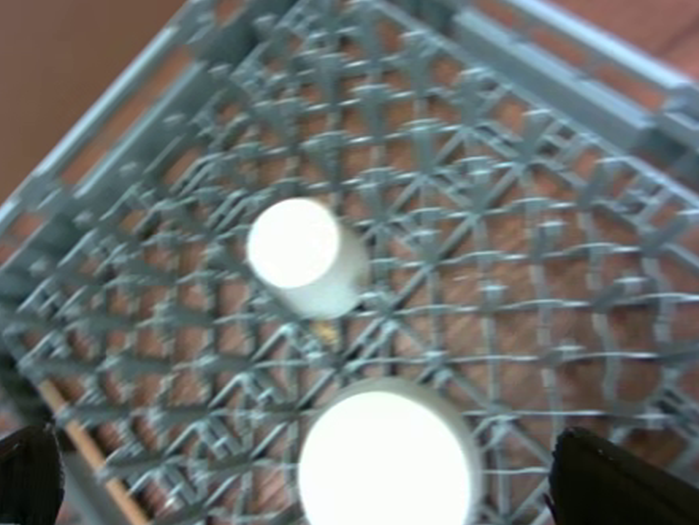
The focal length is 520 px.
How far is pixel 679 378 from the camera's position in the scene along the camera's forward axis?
1.186ft

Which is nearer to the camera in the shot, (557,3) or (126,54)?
(557,3)

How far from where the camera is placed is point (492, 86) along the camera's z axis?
0.44 metres

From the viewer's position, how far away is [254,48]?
18.70 inches

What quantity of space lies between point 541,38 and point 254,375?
332 mm

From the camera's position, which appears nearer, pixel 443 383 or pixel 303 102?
pixel 443 383

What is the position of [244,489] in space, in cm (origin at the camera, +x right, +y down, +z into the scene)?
(-8.2, 17.6, 39.2)

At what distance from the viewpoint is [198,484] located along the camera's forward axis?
0.40 m

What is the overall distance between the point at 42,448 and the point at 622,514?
9.4 cm

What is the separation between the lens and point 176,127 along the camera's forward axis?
0.45 metres

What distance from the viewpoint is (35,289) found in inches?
18.10

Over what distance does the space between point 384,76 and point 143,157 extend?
8.92 inches

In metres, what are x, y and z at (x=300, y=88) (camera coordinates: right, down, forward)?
(-0.046, -0.160, 0.469)

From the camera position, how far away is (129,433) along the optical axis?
41.6 cm

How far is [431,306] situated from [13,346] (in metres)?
0.38

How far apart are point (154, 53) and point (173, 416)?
287mm

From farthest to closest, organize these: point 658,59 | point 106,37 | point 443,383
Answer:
point 106,37
point 658,59
point 443,383

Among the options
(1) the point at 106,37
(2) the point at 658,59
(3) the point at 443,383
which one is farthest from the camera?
(1) the point at 106,37

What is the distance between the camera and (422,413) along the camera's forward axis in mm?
303

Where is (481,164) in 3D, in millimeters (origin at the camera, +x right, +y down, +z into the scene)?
(101, -76, 410)

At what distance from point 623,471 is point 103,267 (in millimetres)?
466

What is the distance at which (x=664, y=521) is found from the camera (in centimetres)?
7.0

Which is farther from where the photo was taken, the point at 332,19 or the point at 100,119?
the point at 332,19
